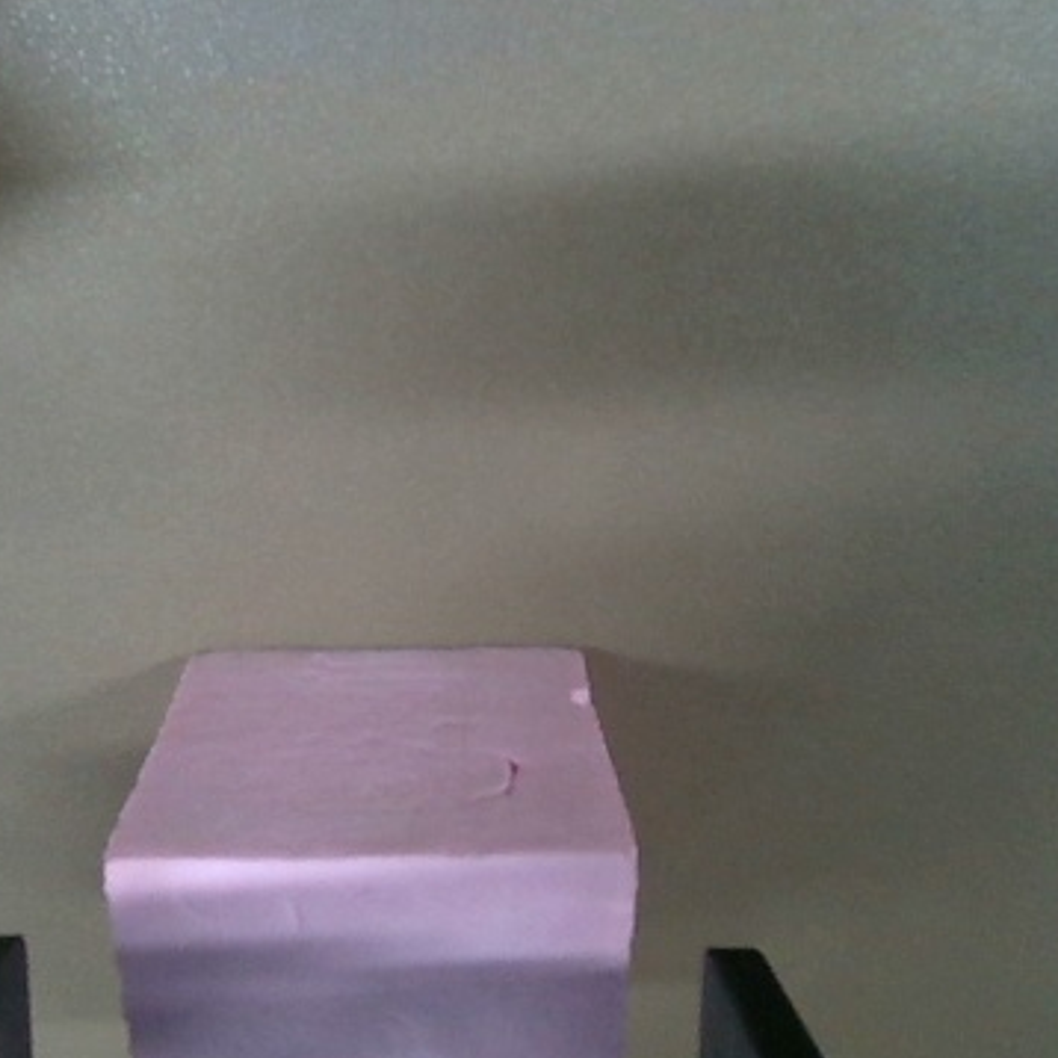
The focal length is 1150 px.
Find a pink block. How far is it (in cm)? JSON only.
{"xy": [373, 861], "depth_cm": 13.4}
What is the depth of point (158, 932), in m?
0.135
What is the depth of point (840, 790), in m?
0.195
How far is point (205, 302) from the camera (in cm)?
16.8
